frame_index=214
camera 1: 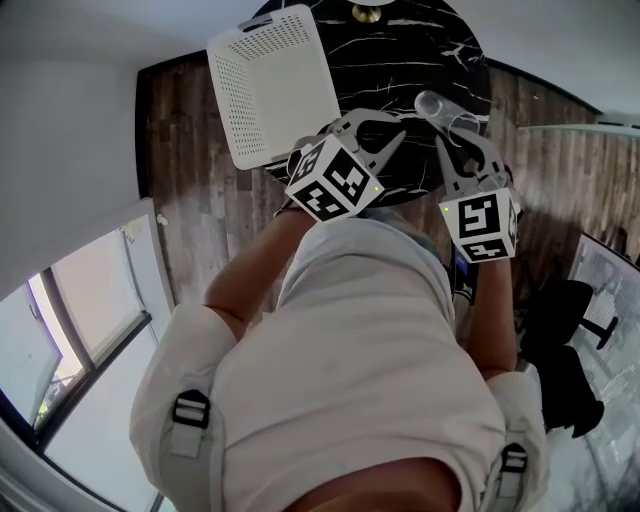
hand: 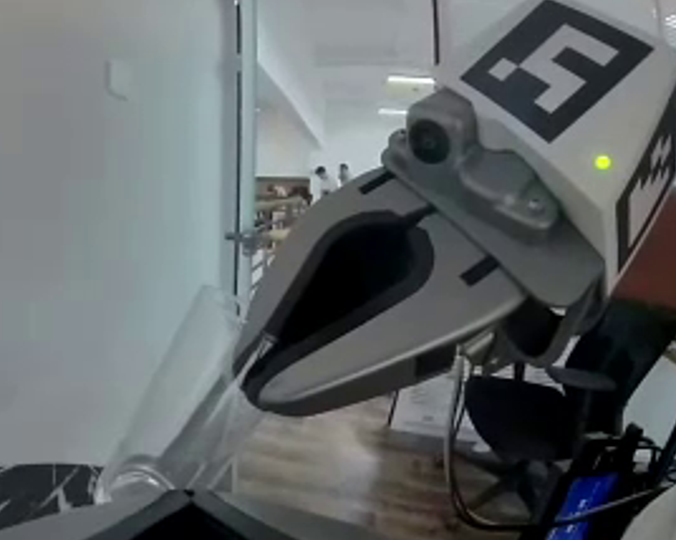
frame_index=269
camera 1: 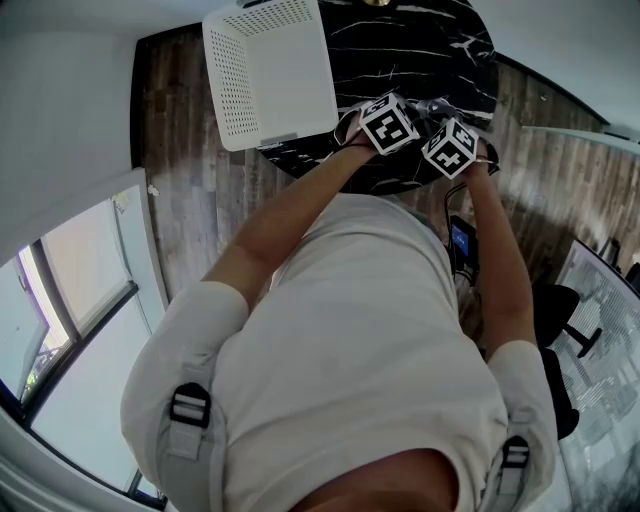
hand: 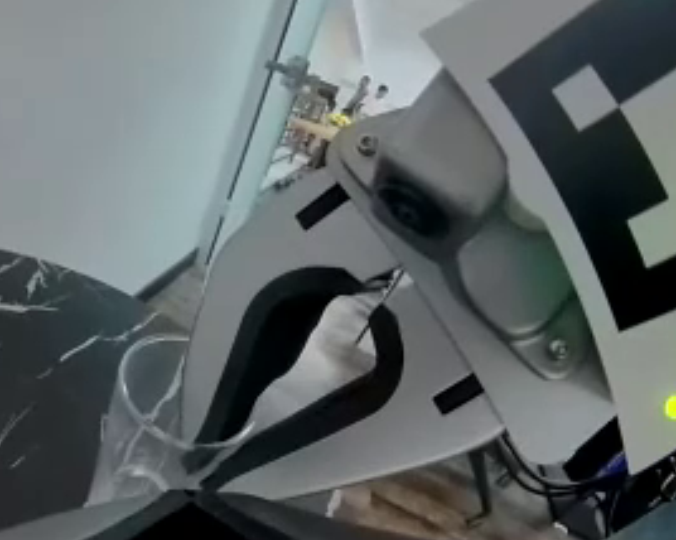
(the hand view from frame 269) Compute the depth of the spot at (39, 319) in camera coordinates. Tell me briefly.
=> Somewhere near 28.5 centimetres.
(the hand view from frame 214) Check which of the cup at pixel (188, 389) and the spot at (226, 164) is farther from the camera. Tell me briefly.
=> The spot at (226, 164), I'd say.
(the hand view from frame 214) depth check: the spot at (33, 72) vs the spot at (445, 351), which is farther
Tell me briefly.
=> the spot at (33, 72)
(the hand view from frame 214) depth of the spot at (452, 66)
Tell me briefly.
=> Somewhere near 15.5 centimetres.
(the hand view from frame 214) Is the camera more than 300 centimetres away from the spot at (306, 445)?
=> no
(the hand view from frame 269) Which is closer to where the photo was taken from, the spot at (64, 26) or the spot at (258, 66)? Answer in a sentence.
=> The spot at (64, 26) is nearer the lens.
